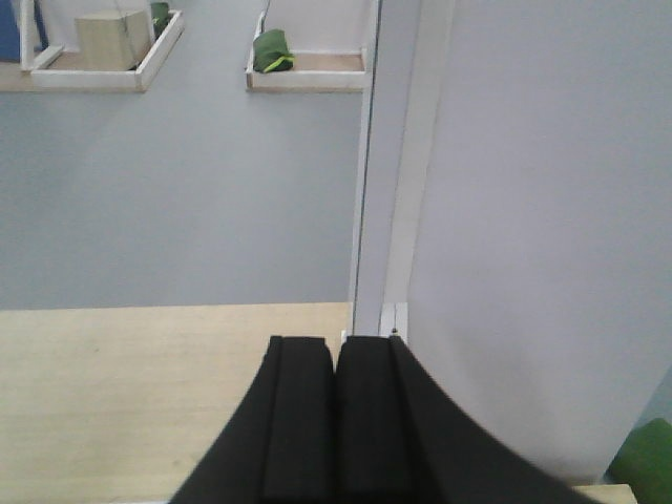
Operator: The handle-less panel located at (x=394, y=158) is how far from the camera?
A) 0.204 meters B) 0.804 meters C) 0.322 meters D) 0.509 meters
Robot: D
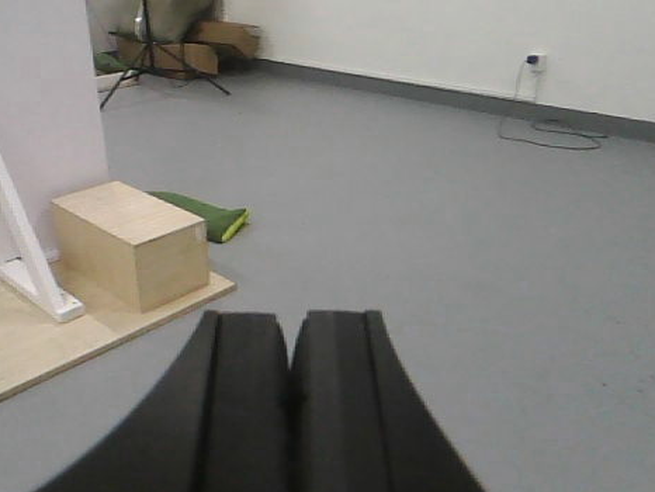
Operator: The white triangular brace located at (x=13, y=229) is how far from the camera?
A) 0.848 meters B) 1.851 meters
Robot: B
